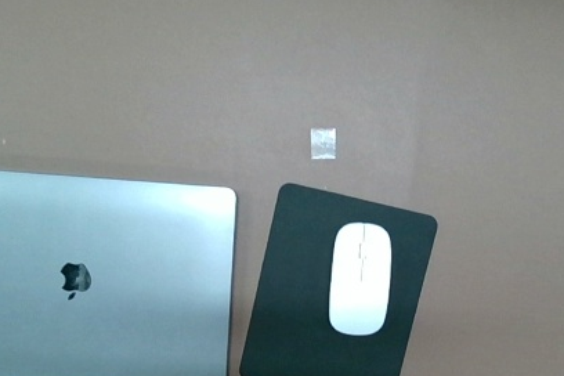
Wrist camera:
Hey, how wide's the white mouse?
Answer: About 2.3 inches.
What does the white mouse measure lengthwise?
Answer: About 4.5 inches.
